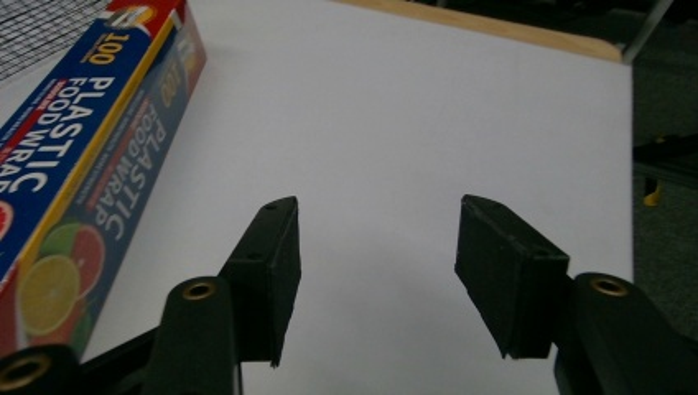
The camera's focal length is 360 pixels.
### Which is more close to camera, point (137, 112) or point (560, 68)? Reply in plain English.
Point (137, 112) is closer.

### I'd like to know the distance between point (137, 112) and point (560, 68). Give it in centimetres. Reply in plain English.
Approximately 33.3 cm.

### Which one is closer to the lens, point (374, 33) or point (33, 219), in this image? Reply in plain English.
Going with point (33, 219).

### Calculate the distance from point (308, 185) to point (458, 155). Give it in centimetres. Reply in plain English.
The distance is about 10.5 cm.

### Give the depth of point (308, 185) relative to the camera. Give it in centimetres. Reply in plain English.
22.9 cm, roughly.

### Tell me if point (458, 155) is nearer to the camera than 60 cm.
yes

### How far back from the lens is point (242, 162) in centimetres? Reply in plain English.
I'd say 24.2 cm.

